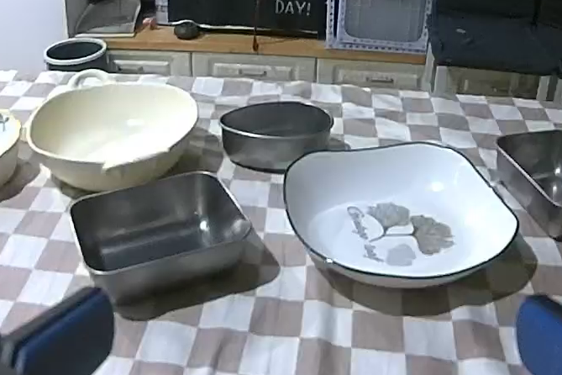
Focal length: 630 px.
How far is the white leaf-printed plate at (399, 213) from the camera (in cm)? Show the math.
Physical span ≈ 19.0 cm
Edge pixels: (292, 227), (507, 206)
Span in pixels = √((507 − 292)² + (227 − 206)²) = 216 px
Distance = focal length × physical span / span in pixels = 630 × 19.0 / 216 = 55.4 cm
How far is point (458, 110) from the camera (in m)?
0.77
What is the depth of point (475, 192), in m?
0.56
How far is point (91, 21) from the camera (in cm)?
241.2
